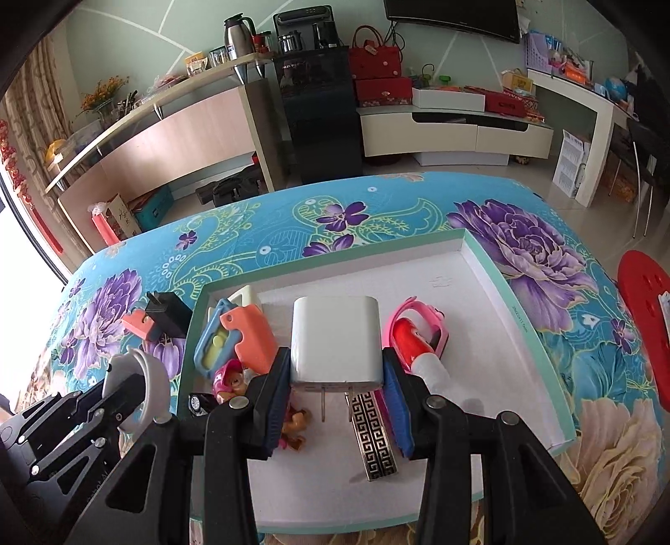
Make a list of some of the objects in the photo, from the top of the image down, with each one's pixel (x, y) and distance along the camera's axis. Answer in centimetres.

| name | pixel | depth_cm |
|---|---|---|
| red handbag | [398, 90] | 103.2 |
| pink plastic band | [435, 319] | 19.2 |
| orange plastic toy | [137, 322] | 24.9 |
| blue plastic toy | [215, 346] | 19.4 |
| orange plastic toy | [257, 350] | 18.2 |
| red and white tube | [416, 355] | 15.4 |
| small doll figurine | [229, 382] | 17.1 |
| small doll figurine | [296, 421] | 15.4 |

